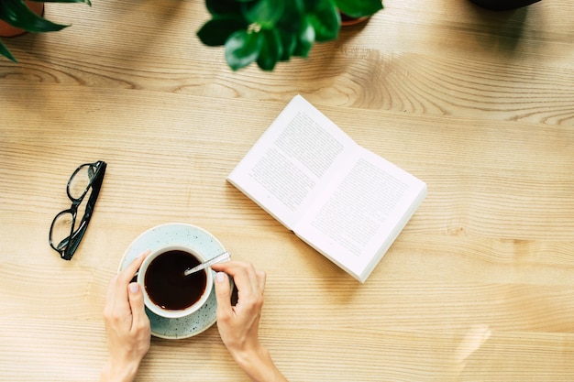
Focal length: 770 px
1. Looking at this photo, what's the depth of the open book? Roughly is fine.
1117 millimeters
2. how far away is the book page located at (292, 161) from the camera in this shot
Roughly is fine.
1114 millimeters
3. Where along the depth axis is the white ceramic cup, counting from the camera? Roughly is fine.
1048 millimeters
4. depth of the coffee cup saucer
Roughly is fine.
1070 millimeters
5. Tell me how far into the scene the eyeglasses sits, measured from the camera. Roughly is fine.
1080 millimeters
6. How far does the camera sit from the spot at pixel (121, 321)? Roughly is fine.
1038 millimeters
